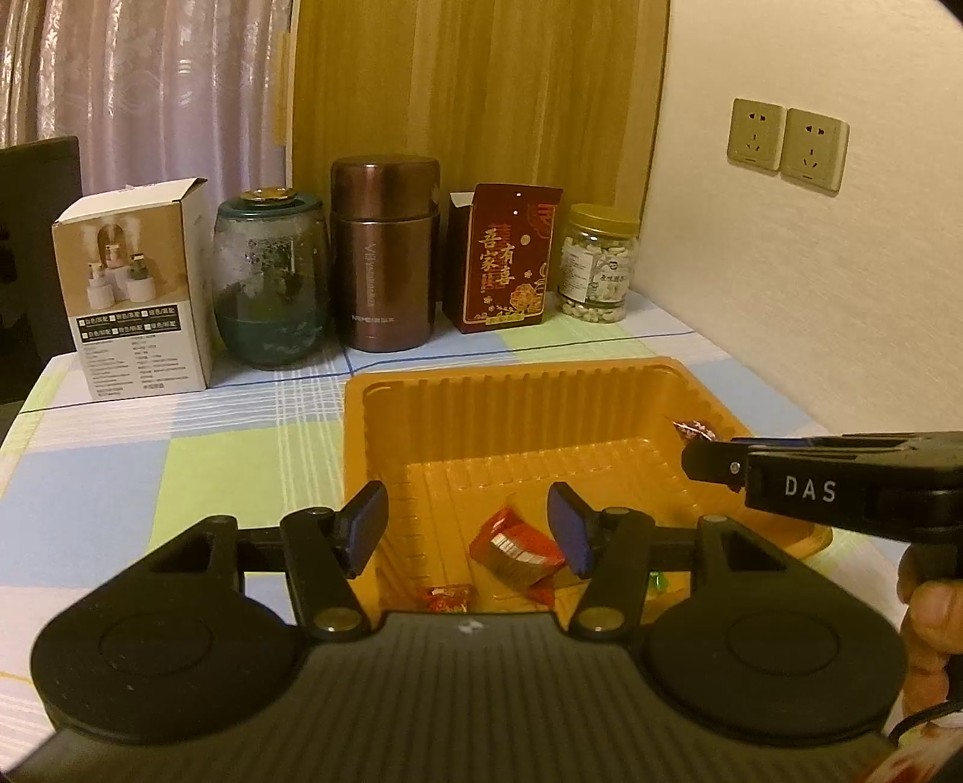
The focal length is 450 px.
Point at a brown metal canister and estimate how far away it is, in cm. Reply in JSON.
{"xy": [383, 197], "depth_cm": 38.6}
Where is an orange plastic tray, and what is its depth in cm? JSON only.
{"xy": [452, 441], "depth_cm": 32.5}
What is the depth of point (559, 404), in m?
0.34
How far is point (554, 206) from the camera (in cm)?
45.9
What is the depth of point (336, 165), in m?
0.38
